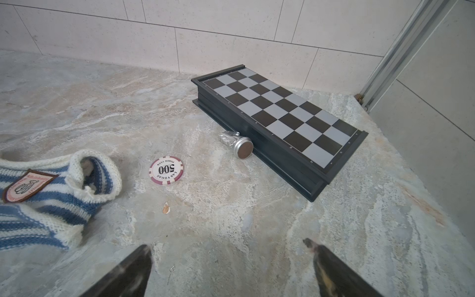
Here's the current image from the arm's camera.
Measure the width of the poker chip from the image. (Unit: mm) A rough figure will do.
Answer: about 41 mm
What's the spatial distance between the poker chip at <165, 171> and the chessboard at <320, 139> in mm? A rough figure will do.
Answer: about 200 mm
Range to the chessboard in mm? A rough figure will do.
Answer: about 214 mm
